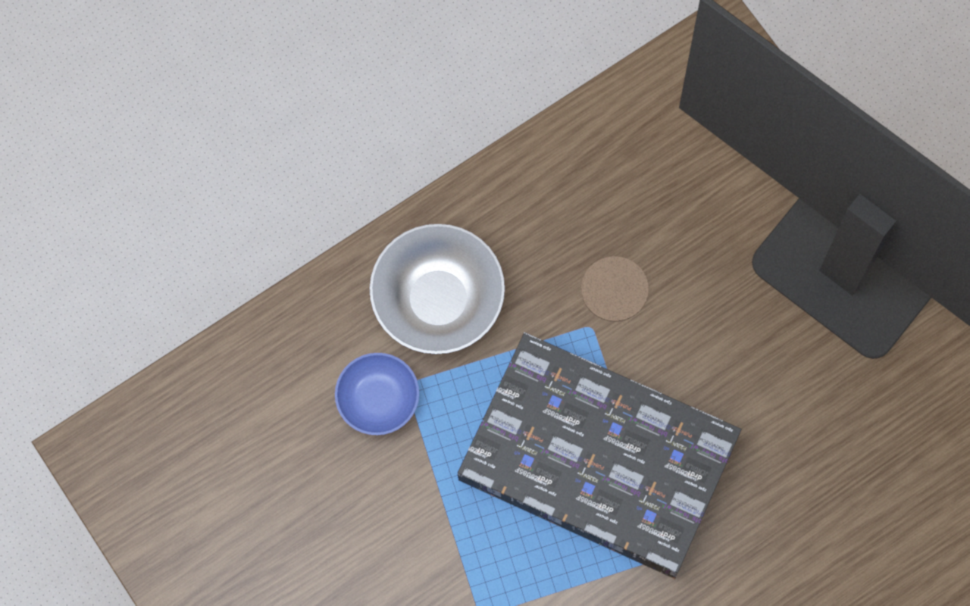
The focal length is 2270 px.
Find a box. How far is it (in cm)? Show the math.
Location: (599, 454)
Endpoints: (488, 405), (708, 503)
Size in pixels = √((708 − 488)² + (503 − 405)²) = 241 px
True size ≈ 30.7 cm
Distance = focal length × true size / size in pixels = 2270 × 30.7 / 241 = 289.2 cm
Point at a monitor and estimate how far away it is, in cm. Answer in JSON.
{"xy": [832, 190], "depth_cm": 281.1}
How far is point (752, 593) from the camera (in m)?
2.90
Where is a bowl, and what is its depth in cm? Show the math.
Location: (436, 288)
Endpoints: (390, 335), (483, 242)
Size in pixels = √((483 − 390)² + (335 − 242)²) = 132 px
True size ≈ 17.3 cm
Distance = focal length × true size / size in pixels = 2270 × 17.3 / 132 = 297.5 cm
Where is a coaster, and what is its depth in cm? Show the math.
Location: (614, 288)
Endpoints: (591, 265), (637, 311)
Size in pixels = √((637 − 591)² + (311 − 265)²) = 65 px
True size ≈ 8.7 cm
Distance = focal length × true size / size in pixels = 2270 × 8.7 / 65 = 303.8 cm
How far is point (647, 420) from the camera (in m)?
2.91
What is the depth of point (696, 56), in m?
2.76
